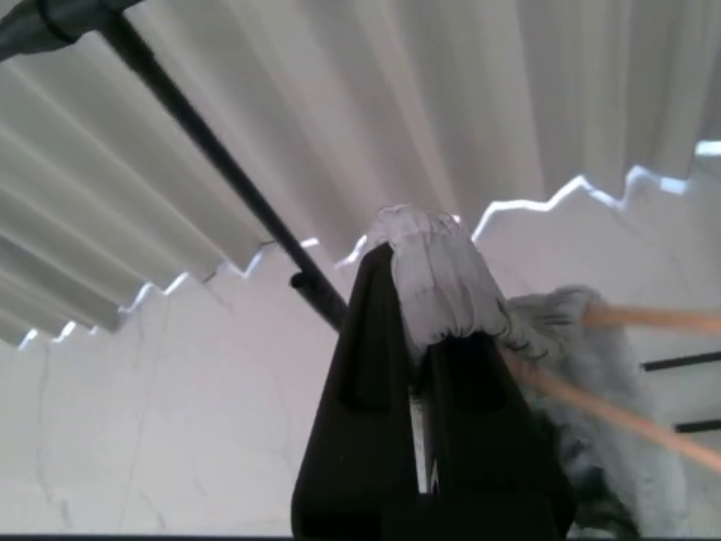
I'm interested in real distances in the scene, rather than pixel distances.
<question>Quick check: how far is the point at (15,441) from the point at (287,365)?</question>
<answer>Roughly 3.6 feet.</answer>
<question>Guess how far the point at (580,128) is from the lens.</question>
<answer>Roughly 4.1 feet.</answer>
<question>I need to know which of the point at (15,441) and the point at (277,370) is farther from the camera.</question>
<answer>The point at (15,441).</answer>
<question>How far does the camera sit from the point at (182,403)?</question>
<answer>Roughly 5.1 feet.</answer>
